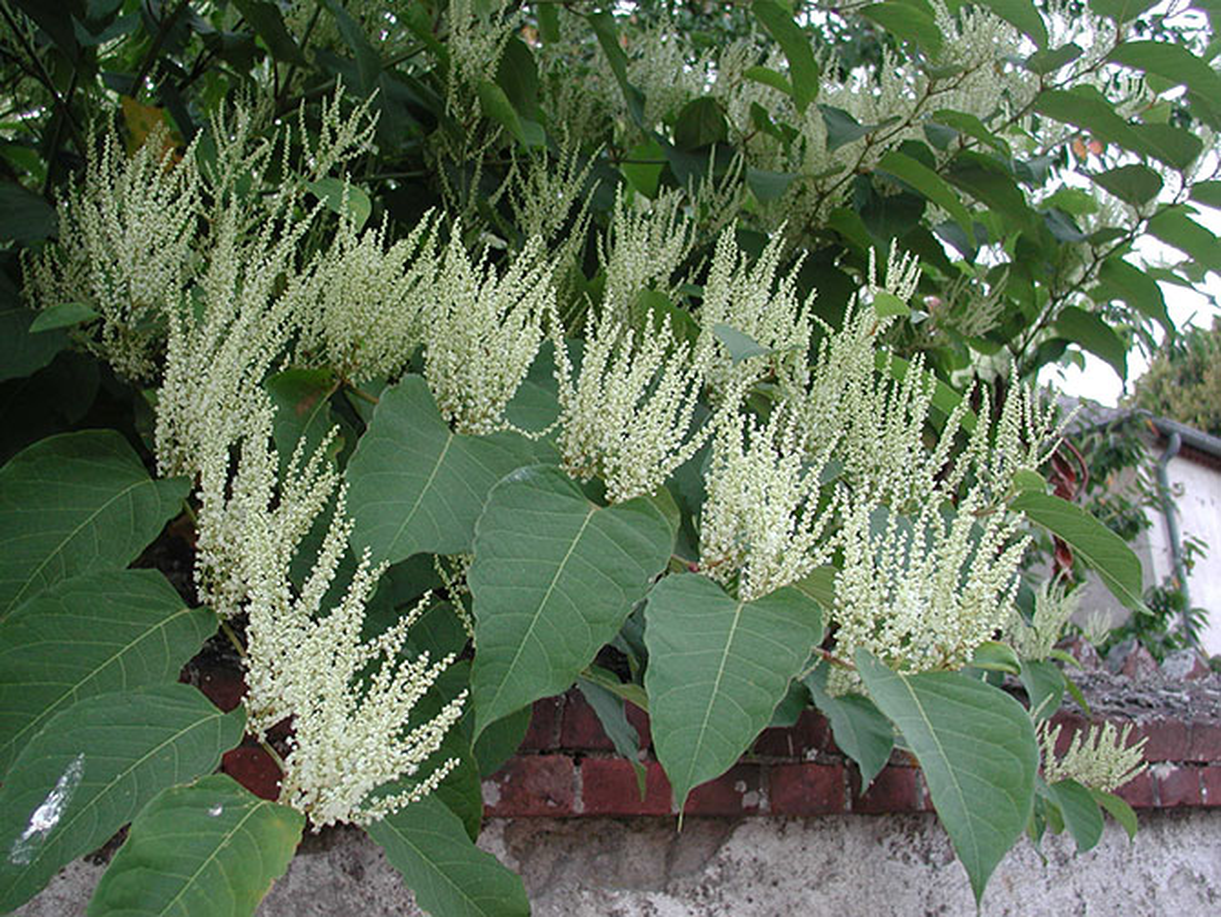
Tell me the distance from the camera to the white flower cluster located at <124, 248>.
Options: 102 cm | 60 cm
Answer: 102 cm
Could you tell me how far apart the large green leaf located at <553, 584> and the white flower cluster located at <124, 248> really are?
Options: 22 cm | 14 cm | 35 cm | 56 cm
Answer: 35 cm
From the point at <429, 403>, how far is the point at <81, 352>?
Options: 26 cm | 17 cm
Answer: 26 cm
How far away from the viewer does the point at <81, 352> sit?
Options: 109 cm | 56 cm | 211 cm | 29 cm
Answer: 109 cm
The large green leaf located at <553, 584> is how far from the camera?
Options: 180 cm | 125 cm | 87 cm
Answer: 87 cm
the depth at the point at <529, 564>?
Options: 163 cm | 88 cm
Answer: 88 cm
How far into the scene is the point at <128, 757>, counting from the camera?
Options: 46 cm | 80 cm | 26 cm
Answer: 80 cm
